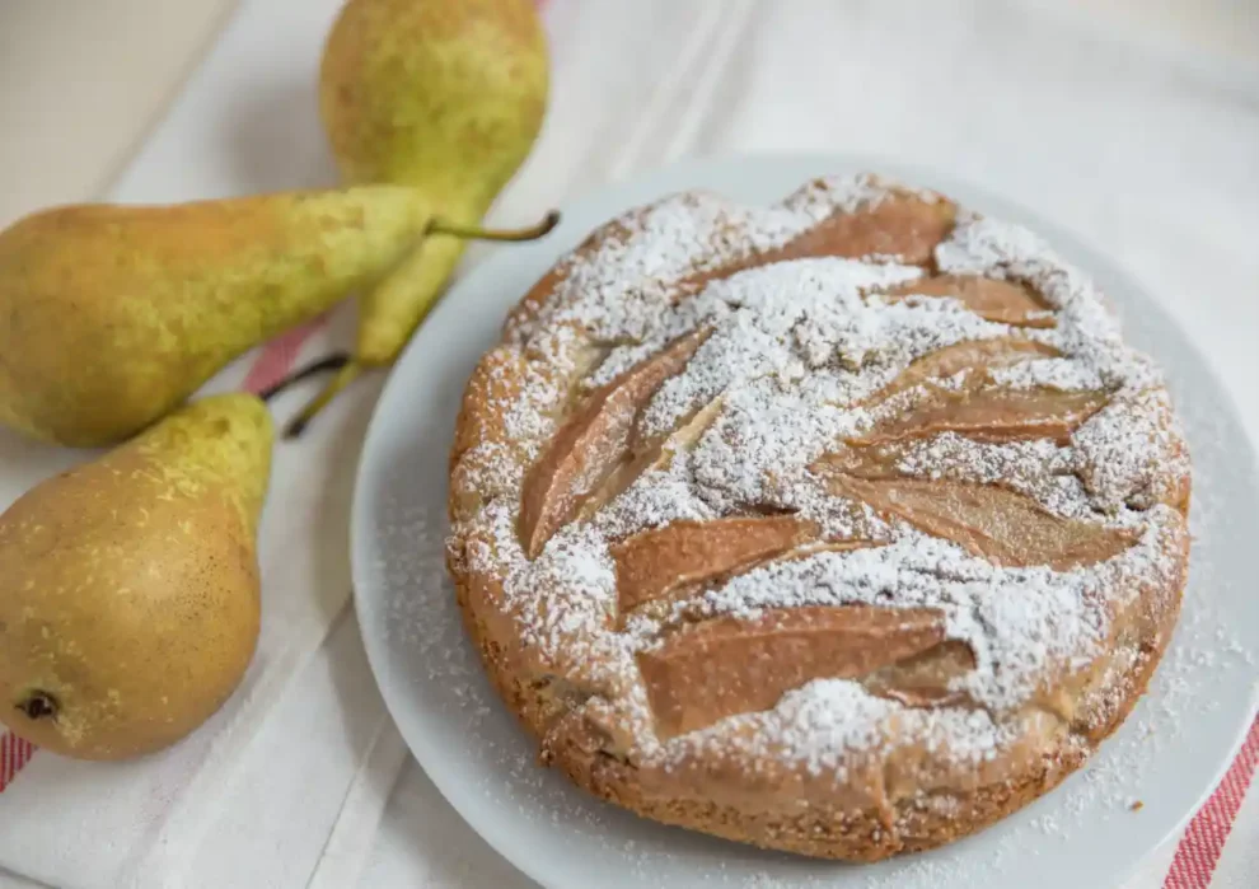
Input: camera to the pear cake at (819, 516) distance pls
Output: 45.4 cm
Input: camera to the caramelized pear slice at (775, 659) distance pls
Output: 43.0 cm
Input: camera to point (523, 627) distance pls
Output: 44.5 cm
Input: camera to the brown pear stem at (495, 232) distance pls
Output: 53.9 cm
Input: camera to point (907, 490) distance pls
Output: 45.9 cm
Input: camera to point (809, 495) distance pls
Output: 45.7 cm
